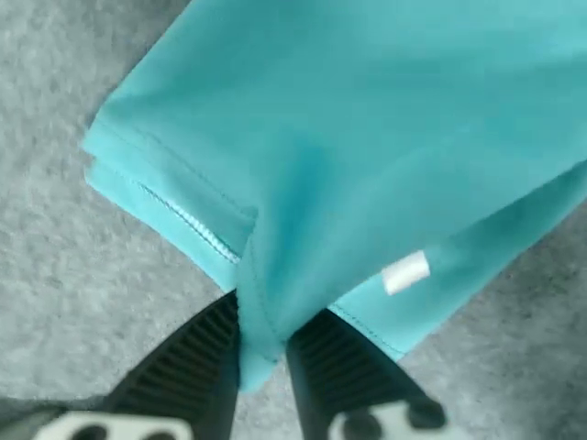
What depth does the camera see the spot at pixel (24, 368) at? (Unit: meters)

0.211m

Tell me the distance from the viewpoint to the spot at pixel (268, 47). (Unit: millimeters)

145mm

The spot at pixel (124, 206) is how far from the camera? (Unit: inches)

6.9in

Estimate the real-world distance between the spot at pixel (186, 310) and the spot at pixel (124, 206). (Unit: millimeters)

58mm

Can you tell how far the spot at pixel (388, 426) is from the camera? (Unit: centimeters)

7.3cm

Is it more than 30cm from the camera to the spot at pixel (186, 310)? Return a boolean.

false

